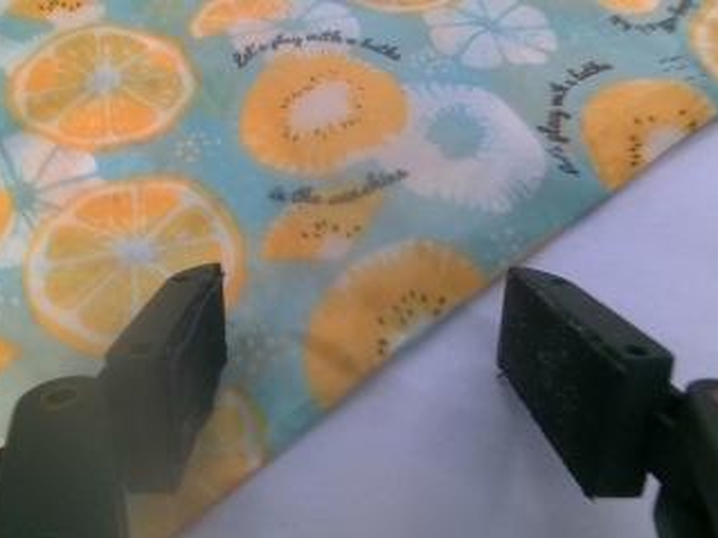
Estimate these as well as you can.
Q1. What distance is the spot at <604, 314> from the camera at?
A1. 7.9 cm.

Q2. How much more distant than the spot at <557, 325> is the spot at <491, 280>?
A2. 2.8 cm.

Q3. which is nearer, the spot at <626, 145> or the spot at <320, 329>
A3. The spot at <320, 329>.

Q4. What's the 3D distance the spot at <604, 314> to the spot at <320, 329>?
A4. 5.0 cm.

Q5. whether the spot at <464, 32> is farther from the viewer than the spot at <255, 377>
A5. Yes.

